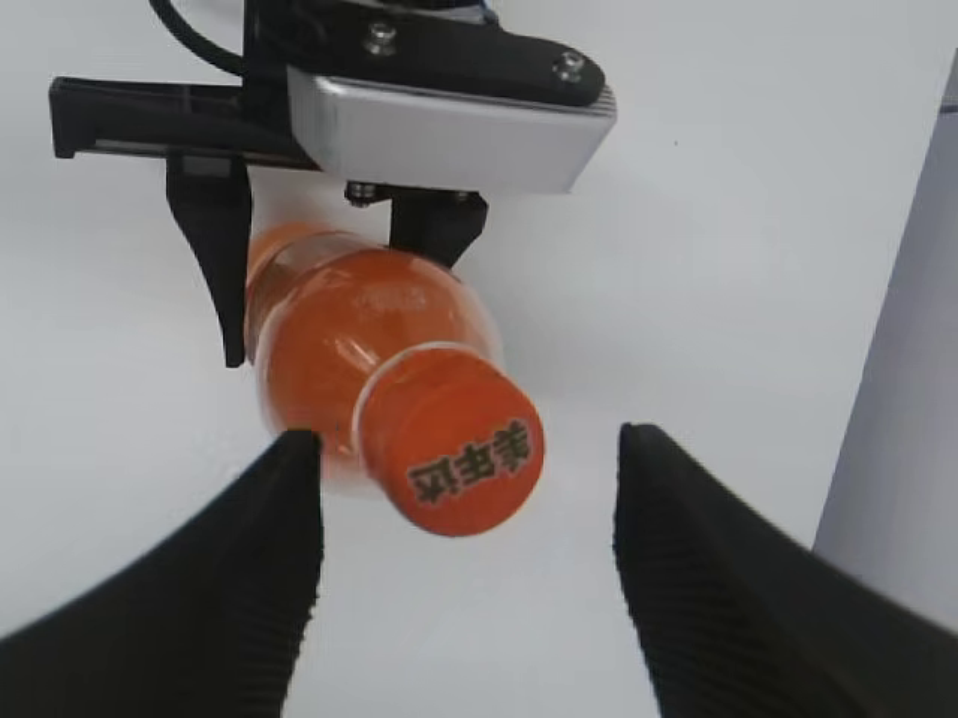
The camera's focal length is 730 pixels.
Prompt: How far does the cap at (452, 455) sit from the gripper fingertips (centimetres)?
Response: 0.7 centimetres.

